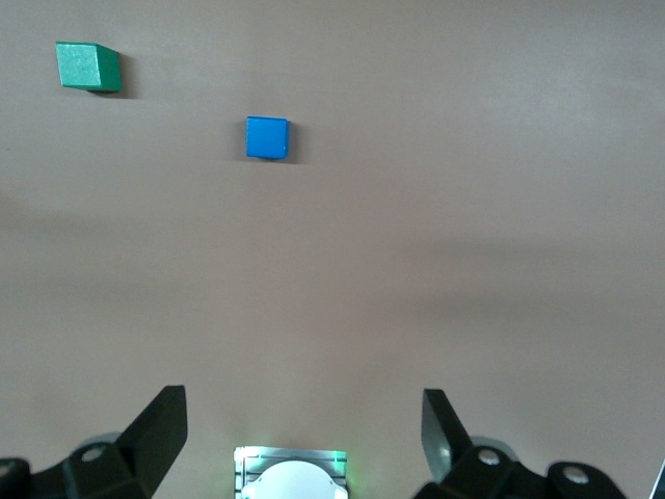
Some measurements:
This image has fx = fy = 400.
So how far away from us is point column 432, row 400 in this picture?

13.7 cm

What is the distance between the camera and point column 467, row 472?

9.9 cm

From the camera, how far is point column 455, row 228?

59.6 cm

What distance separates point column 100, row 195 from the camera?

57.3 cm

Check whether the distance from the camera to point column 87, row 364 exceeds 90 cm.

nope

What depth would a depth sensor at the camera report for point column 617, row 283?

62.3 cm

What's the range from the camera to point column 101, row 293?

61.3 cm

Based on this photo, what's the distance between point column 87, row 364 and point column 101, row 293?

12.9 cm

